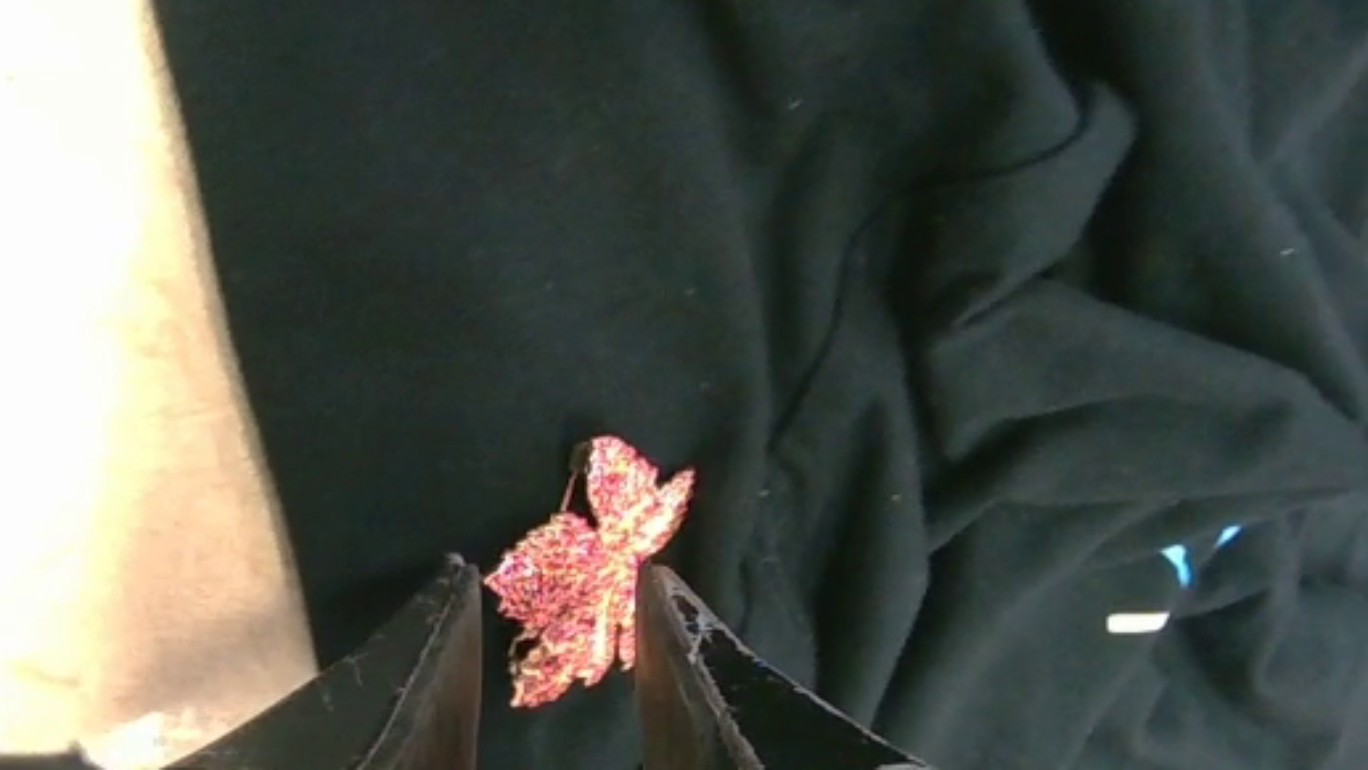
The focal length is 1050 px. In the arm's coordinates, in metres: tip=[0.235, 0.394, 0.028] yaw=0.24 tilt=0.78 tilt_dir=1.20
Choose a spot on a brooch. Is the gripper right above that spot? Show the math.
Brooch: pixel (591, 567)
Where the gripper would land: (540, 577)
Offset right in the image: about 0.008 m
Offset up in the image: about 0.000 m
Image right, in the arm's axes = (cos(yaw), sin(yaw)) = (cos(0.24), sin(0.24)) = (0.971, 0.238)
Image up, in the arm's axes = (-sin(yaw), cos(yaw)) = (-0.238, 0.971)
Move = offset right * image right + offset up * image up = 0.008 * (0.971, 0.238) + 0.000 * (-0.238, 0.971) = (0.008, 0.002) m
Target = tip + move = (0.235, 0.394) + (0.008, 0.002) = (0.243, 0.396) m
Length of the move = sqrt(0.008^2 + 0.002^2) = 0.008 m
Lined up (within 0.02 m)? 0.008 < 0.02, so yes
